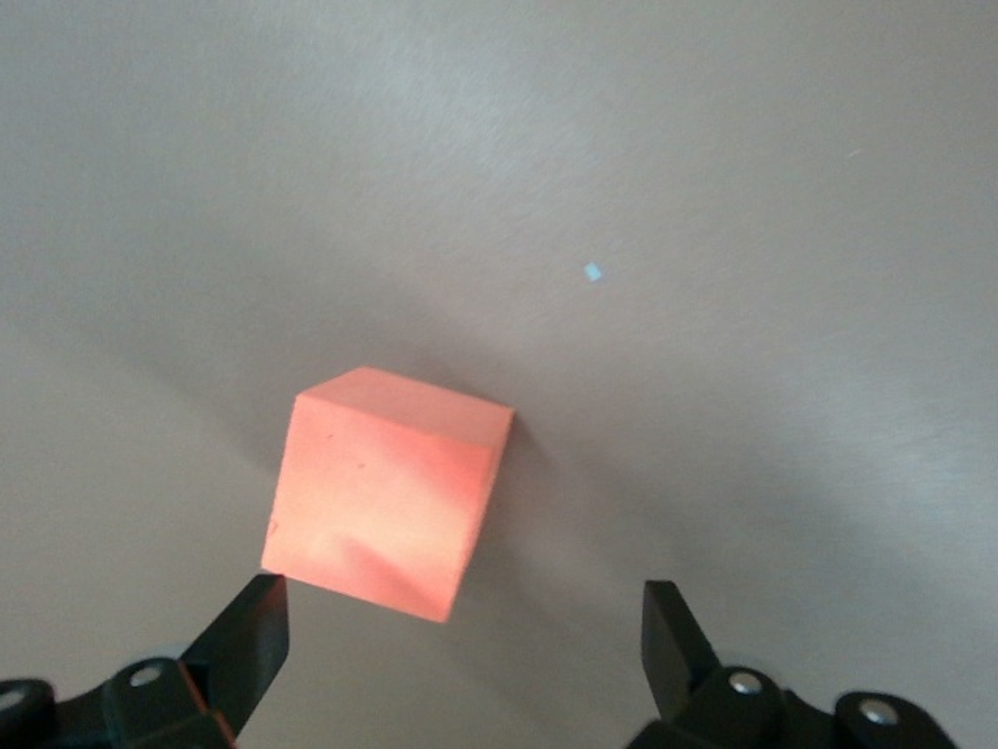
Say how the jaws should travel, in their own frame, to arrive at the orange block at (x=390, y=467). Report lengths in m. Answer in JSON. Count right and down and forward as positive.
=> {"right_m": -0.024, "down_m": -0.034, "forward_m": 0.022}
